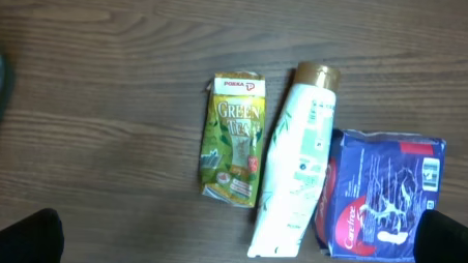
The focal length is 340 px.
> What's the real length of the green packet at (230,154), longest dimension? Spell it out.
one hundred twenty-nine millimetres
